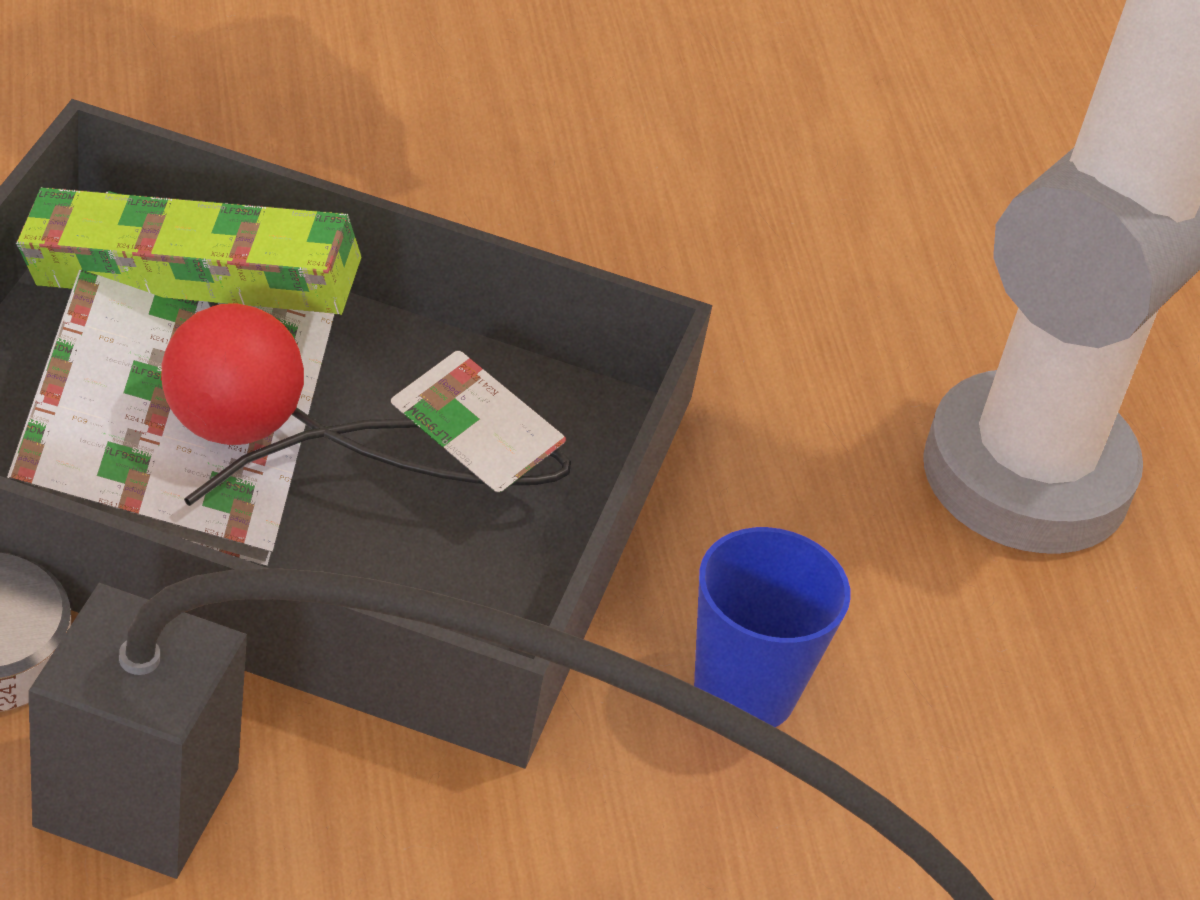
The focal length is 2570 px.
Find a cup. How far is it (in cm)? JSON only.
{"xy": [770, 603], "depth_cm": 136.2}
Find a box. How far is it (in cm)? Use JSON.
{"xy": [193, 249], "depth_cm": 141.1}
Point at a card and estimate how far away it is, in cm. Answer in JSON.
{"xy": [478, 421], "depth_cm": 141.6}
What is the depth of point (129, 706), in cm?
117.1
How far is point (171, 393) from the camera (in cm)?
135.8
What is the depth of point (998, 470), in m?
1.465
